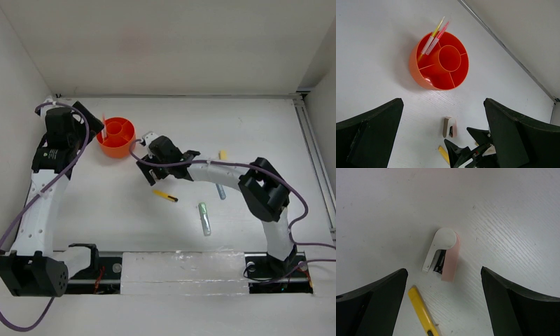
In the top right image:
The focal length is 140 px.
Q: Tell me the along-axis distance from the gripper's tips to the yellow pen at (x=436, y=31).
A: I'd say 8.6 inches.
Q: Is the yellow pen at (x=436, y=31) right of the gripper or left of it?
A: Left!
